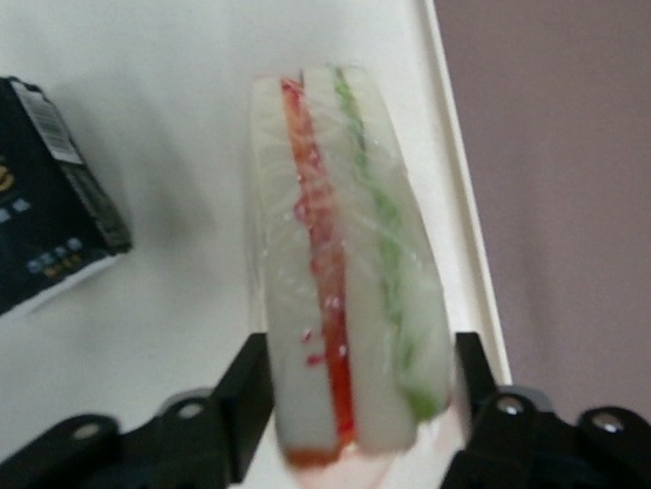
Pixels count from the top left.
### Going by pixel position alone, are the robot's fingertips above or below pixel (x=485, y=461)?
In the picture, the robot's fingertips are above pixel (x=485, y=461).

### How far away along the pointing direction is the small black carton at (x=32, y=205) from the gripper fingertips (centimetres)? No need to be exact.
About 2 centimetres, forward only.

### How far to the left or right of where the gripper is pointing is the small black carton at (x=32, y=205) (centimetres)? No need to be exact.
11 centimetres to the left, roughly.

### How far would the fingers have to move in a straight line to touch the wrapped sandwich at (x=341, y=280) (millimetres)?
Looks like 39 millimetres.

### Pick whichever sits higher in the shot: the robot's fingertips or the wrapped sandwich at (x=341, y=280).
In the shot, the wrapped sandwich at (x=341, y=280) appears higher than the robot's fingertips.

